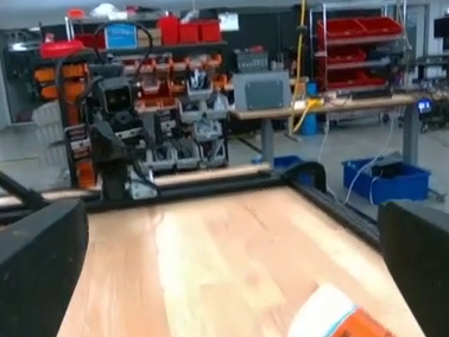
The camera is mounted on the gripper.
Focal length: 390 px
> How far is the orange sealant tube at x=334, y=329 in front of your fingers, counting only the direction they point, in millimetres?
84 mm.
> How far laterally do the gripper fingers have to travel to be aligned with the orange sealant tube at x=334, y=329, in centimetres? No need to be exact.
7 cm to the right.
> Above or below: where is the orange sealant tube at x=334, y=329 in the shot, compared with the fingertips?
Below.
